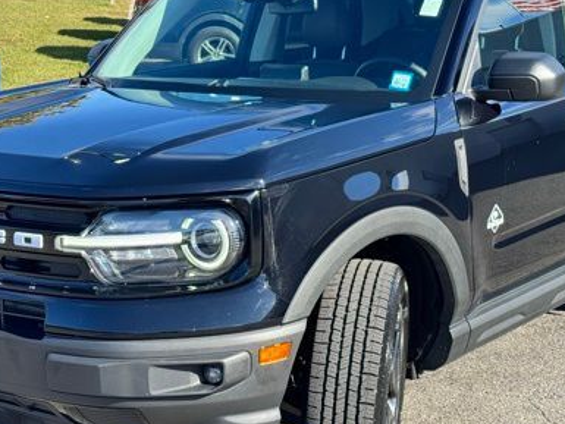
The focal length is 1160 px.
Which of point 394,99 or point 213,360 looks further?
point 394,99

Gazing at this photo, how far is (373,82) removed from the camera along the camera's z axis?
4.22 metres

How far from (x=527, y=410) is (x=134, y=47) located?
2.22 metres

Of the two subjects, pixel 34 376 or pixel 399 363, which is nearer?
pixel 34 376

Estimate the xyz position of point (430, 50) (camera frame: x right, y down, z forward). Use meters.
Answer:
(0.54, -0.59, 4.22)

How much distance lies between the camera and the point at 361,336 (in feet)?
11.5

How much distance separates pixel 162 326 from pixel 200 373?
17cm

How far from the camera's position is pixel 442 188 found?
3.88 metres

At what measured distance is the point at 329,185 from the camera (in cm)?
344

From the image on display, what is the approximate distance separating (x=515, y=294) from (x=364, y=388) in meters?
1.12

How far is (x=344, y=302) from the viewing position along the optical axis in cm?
353

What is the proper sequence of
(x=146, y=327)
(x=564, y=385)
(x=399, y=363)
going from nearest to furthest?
(x=146, y=327) → (x=399, y=363) → (x=564, y=385)

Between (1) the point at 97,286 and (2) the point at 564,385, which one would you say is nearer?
(1) the point at 97,286

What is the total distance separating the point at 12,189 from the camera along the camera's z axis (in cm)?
328

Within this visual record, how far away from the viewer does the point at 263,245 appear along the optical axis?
3233 mm

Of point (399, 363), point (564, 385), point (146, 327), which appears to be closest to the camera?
point (146, 327)

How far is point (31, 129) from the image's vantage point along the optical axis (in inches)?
147

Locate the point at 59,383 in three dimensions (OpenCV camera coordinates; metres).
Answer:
(-0.61, 0.47, 3.19)

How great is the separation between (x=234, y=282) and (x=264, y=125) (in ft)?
2.17

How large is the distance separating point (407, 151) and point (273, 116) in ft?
1.48

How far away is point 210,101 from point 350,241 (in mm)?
902

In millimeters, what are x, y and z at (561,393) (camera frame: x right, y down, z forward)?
(1160, 757, 4855)

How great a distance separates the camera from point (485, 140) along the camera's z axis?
4107 mm
